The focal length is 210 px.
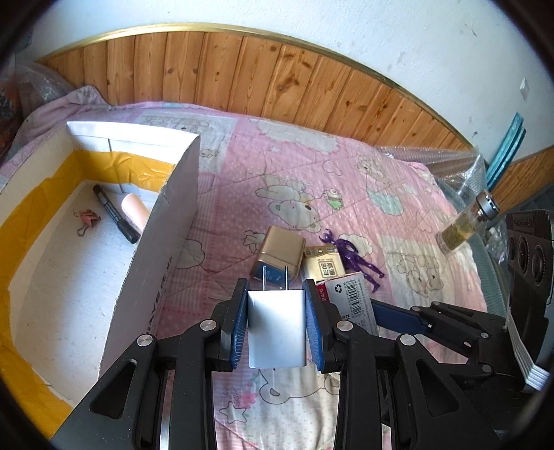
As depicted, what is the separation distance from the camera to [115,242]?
0.730 feet

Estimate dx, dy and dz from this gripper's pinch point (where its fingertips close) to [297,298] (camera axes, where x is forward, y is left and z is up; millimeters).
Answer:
(-25, -12, -1)

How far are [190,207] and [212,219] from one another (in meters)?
0.051

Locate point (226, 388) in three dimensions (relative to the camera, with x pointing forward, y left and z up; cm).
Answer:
(16.8, 4.9, -16.2)

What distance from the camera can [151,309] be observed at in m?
0.151

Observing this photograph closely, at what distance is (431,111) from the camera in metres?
0.478

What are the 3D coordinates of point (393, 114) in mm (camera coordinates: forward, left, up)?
(507, -362, 350)

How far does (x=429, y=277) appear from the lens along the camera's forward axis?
0.337 m

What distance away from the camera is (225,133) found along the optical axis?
1.385ft

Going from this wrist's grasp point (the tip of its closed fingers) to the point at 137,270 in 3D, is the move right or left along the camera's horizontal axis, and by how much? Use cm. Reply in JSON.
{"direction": "left", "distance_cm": 8.8}

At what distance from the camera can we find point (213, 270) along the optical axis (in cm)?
24.5

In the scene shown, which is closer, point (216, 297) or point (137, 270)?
point (137, 270)

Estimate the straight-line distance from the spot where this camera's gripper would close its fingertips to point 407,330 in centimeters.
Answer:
13.0

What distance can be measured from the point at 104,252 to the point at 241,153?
0.975ft

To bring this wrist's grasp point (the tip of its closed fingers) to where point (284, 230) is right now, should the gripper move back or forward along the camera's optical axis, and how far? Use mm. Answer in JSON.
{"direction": "forward", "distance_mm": 120}

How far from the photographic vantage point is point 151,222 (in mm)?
131

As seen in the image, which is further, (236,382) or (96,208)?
(96,208)

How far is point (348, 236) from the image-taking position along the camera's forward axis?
340mm

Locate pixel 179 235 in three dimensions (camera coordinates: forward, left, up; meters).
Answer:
(0.220, 0.105, -0.007)

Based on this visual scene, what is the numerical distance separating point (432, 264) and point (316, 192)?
0.300 metres

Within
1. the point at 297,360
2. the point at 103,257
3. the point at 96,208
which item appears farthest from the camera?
the point at 96,208

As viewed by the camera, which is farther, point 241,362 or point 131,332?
point 241,362

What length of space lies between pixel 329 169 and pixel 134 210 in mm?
386

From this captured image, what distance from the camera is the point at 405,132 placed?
0.557 meters

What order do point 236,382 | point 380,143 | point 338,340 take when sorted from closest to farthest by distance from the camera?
point 338,340
point 236,382
point 380,143

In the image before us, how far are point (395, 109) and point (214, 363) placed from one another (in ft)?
2.328

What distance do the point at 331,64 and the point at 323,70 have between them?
0.029m
